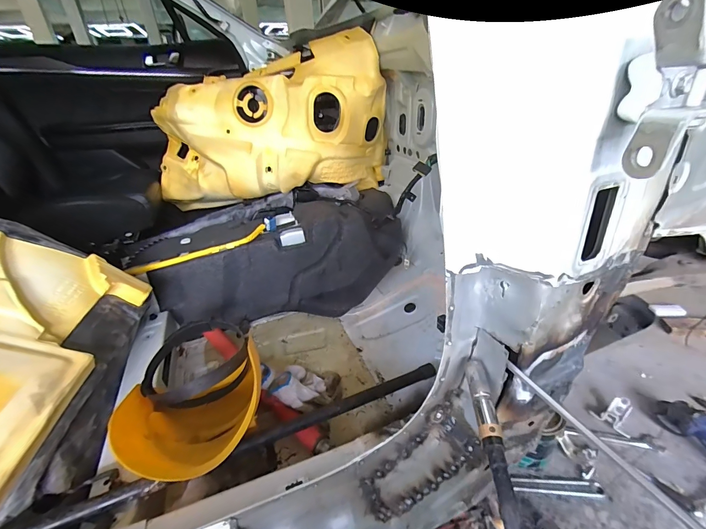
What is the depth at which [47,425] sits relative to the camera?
0.549 m

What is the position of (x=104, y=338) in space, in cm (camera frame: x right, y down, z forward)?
(-52.1, 15.6, 71.4)

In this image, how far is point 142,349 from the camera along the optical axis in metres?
0.839

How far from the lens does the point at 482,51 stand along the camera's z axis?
275 millimetres

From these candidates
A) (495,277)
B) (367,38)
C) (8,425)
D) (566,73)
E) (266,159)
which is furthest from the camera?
(266,159)

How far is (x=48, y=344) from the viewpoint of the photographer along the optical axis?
634mm

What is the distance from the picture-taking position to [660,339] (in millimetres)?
1354

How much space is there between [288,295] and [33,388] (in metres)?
0.564

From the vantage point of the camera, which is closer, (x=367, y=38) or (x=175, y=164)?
(x=367, y=38)

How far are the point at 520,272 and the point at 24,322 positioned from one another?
85.0 cm

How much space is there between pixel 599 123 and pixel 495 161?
80mm

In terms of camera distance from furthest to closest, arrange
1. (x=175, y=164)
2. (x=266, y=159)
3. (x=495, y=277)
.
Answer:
(x=175, y=164)
(x=266, y=159)
(x=495, y=277)

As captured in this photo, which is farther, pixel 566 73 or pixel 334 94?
pixel 334 94

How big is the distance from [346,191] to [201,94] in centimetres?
59.4

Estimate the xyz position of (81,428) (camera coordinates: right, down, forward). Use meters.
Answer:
(-0.490, 0.297, 0.615)

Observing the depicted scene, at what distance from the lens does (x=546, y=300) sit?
35.0 cm

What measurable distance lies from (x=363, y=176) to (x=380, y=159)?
0.092 meters

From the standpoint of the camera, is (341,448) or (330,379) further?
(330,379)

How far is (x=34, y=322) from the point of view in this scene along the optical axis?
65.6 centimetres

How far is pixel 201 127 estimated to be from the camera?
1154mm

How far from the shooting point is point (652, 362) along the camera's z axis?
1247 mm

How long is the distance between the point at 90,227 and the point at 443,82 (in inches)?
46.52

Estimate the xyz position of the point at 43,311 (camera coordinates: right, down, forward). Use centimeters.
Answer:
(-63.3, 9.5, 69.7)
